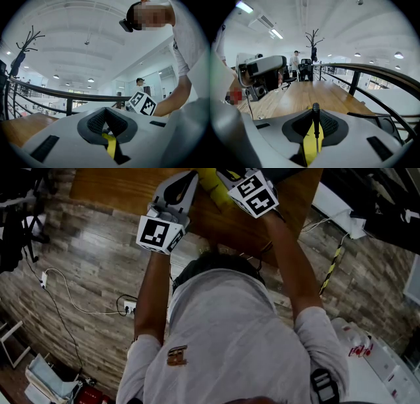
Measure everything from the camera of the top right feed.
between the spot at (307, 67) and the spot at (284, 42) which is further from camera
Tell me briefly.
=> That would be the spot at (284, 42).
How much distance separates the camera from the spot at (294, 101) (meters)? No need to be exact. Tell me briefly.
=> Estimated at 0.3 m.
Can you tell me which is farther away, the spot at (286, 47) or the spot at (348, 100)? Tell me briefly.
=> It's the spot at (286, 47).
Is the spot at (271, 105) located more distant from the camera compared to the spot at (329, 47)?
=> no
